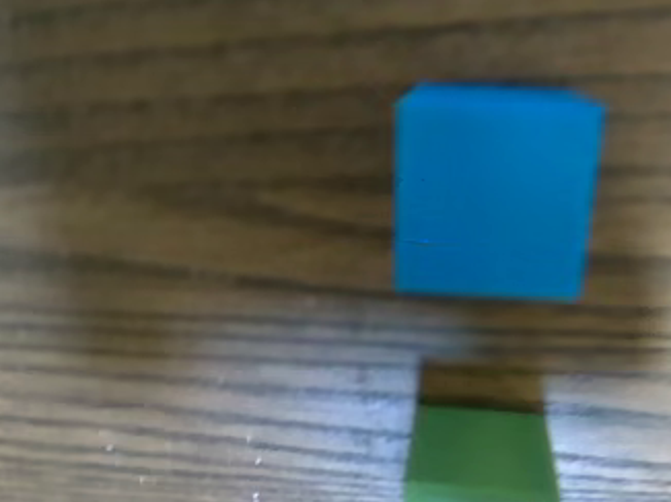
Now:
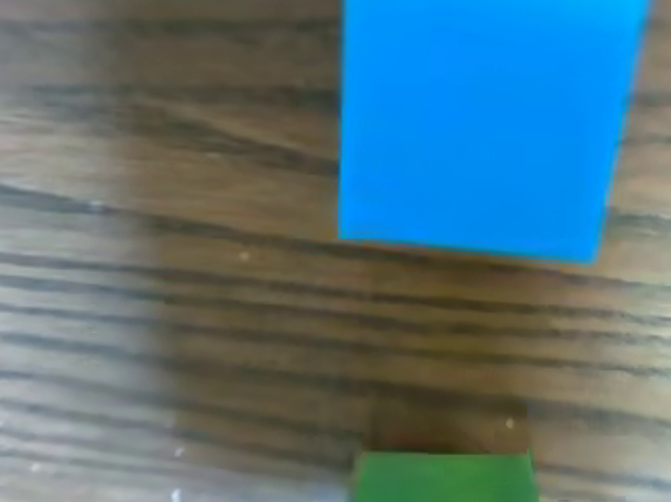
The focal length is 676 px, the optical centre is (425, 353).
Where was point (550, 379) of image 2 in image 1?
[555, 385]
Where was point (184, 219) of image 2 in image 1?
[263, 277]
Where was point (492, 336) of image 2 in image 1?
[506, 354]
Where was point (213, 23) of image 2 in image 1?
[285, 133]
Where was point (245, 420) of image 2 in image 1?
[313, 431]
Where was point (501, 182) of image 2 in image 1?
[508, 249]
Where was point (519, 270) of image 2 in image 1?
[524, 302]
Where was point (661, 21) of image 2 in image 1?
[618, 115]
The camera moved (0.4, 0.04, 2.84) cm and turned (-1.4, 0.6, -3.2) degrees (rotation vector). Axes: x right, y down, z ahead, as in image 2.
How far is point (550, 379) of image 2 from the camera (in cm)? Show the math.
In image 1: (555, 385)
Lens distortion: small
Without the rotation = (555, 385) rotated by (1.4, -0.6, 3.2) degrees = (546, 375)
Shift in x = 546 − 550 = -4 px, too small to triangulate
Depth ≈ 10.4 cm
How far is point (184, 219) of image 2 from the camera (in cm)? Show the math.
In image 1: (263, 277)
Lens distortion: small
Without the rotation = (263, 277) rotated by (1.4, -0.6, 3.2) degrees = (260, 251)
Shift in x = 260 − 184 = 76 px
Pixels from centre = 260 − 425 = -165 px
Depth = (focal length × move right − pixels from centre × move ahead) / shift = (676 × 0.4 − (-165) × 2.84) / 76 = (270.4 − (-468.6)) / 76 = 739 / 76 = 9.7 cm
